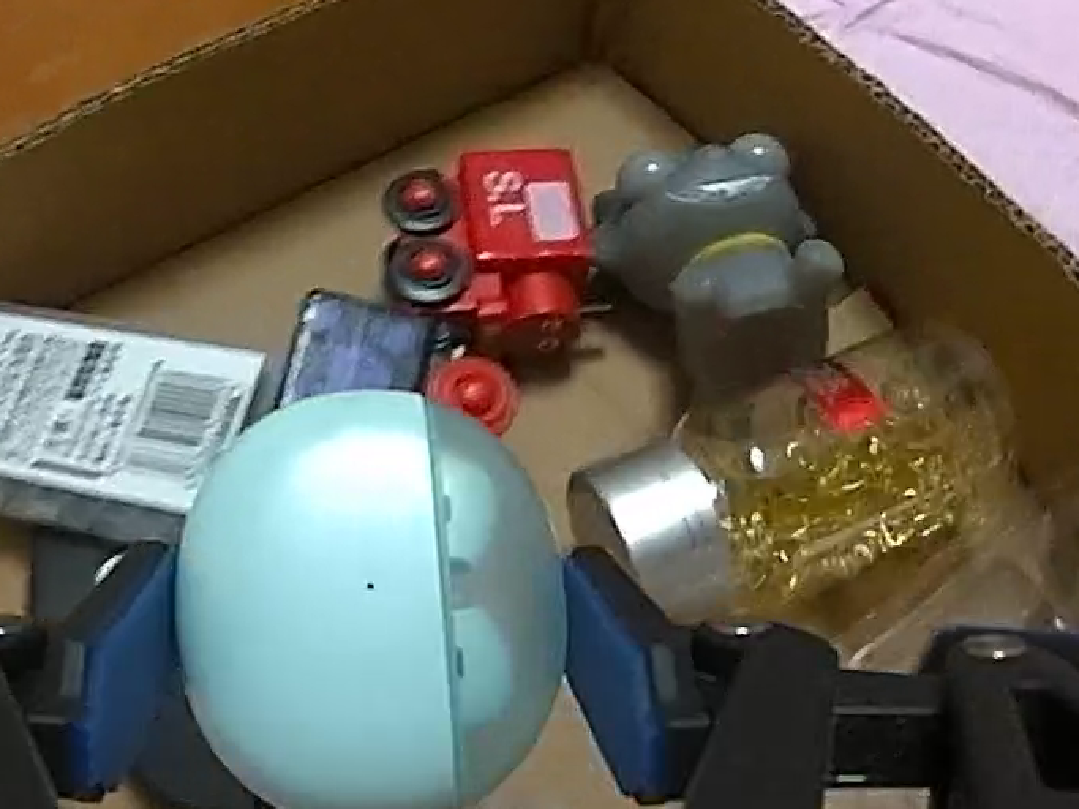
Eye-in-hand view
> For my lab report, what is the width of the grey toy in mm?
About 45 mm
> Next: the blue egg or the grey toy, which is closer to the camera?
The blue egg
